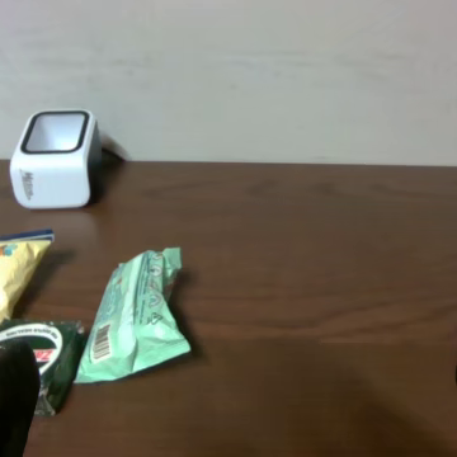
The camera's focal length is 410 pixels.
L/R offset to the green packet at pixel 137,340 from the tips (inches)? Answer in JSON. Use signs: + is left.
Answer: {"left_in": 3}
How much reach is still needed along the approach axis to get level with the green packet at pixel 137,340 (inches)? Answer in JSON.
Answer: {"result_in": 6}
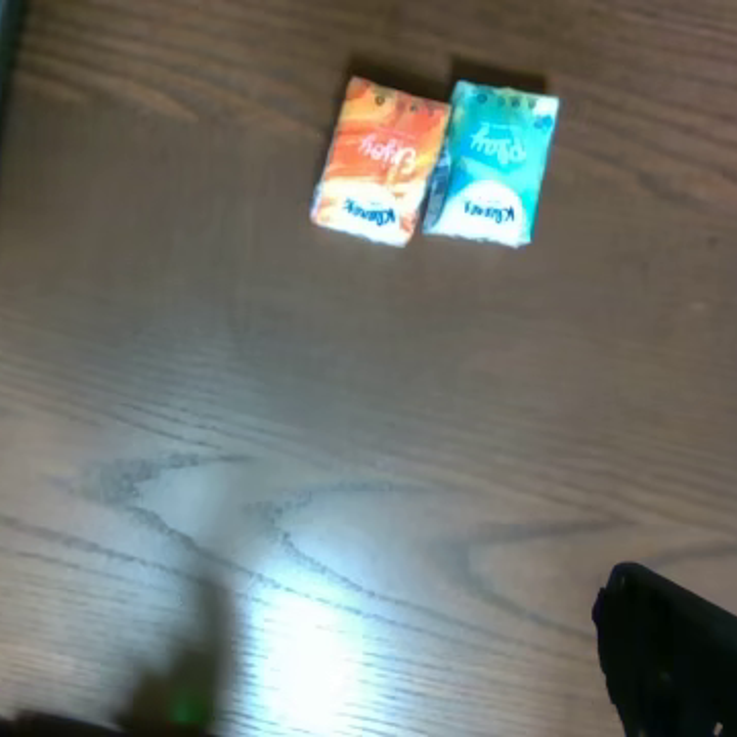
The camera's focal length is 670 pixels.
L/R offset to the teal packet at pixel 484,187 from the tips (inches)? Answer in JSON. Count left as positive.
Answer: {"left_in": -4}
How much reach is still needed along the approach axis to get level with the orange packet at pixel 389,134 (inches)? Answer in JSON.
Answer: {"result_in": 11}
